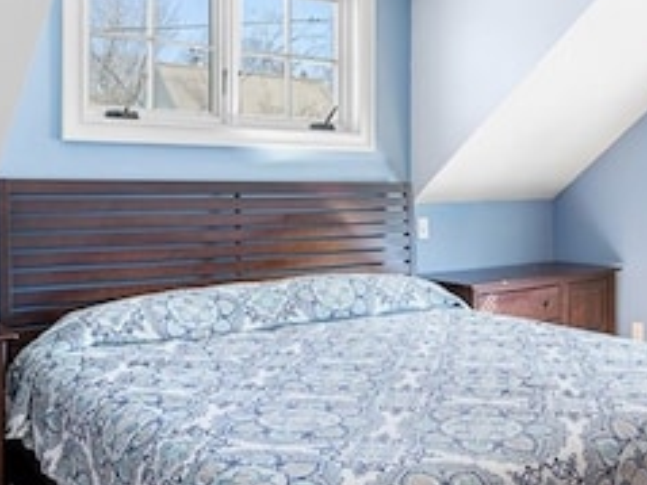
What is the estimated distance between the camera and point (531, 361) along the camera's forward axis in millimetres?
2435

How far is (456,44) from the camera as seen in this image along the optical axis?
3.85 meters

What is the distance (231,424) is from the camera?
1.91 meters

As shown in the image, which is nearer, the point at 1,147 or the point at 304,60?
the point at 1,147

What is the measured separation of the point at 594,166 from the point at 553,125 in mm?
636

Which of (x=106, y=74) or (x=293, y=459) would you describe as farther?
(x=106, y=74)

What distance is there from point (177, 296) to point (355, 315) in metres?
0.73

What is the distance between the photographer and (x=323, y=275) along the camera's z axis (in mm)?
3591

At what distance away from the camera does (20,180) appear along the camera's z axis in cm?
305

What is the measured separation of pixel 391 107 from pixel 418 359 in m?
1.87

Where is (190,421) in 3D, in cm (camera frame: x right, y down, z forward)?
(-30, 41, 195)

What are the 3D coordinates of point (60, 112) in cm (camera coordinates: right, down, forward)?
(-99, -50, 314)

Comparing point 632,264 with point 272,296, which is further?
point 632,264

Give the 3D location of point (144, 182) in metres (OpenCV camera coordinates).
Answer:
(-0.70, -0.25, 3.30)

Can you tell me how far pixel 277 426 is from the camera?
1.87 m

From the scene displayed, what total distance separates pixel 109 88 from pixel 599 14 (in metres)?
2.06

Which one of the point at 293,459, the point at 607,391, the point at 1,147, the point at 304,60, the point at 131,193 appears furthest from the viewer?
the point at 304,60

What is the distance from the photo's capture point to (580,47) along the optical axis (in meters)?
3.46

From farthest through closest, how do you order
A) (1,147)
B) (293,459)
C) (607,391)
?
1. (1,147)
2. (607,391)
3. (293,459)

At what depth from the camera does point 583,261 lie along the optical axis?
15.1 feet

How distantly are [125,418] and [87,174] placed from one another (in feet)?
4.62

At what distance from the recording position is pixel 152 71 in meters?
3.44

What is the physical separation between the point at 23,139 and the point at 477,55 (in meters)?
2.02
